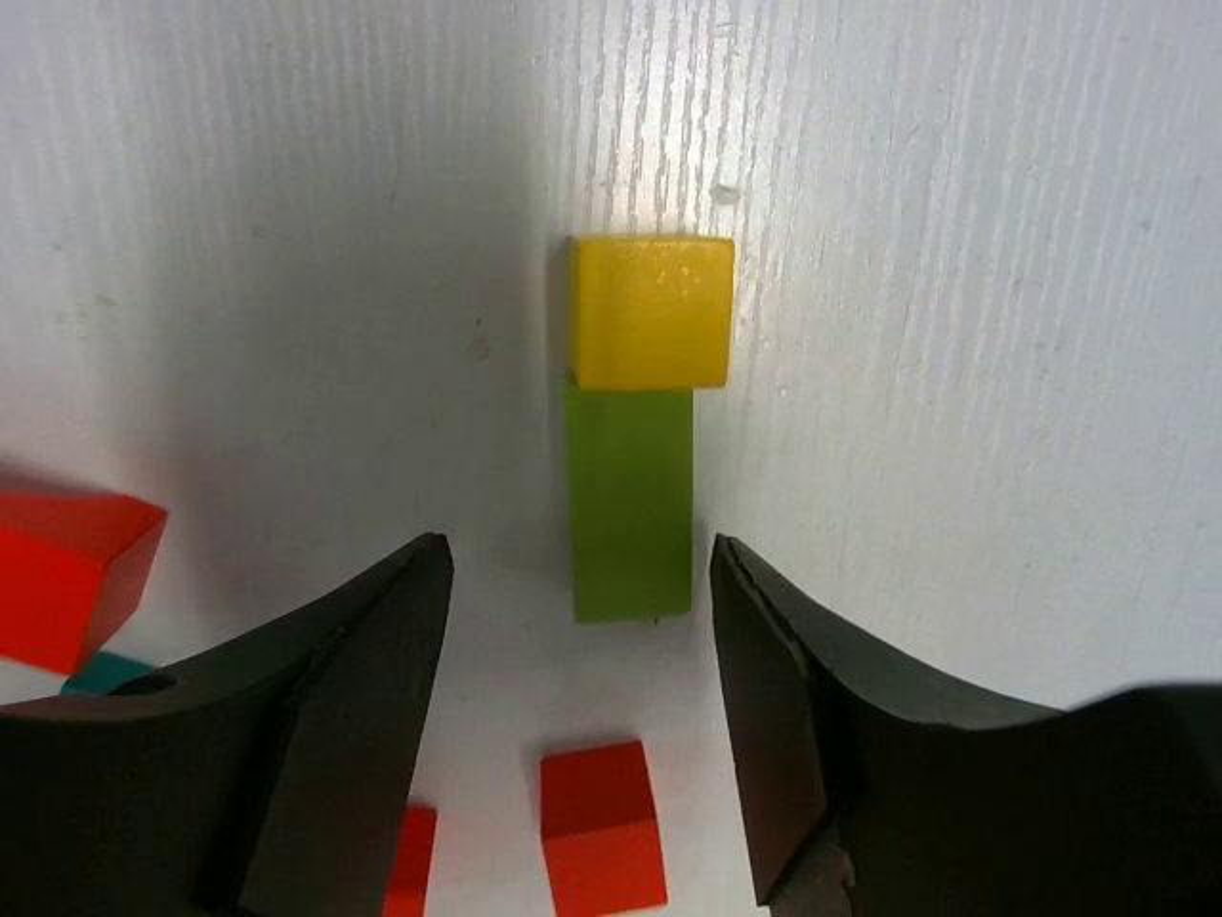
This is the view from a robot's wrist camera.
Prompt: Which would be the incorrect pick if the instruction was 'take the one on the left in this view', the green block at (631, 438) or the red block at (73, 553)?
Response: the green block

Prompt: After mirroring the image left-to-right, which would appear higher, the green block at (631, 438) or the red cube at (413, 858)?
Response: the green block

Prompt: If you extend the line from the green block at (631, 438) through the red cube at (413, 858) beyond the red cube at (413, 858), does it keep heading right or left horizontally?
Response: left

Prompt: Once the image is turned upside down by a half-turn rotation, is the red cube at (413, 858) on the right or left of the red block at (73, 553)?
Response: left

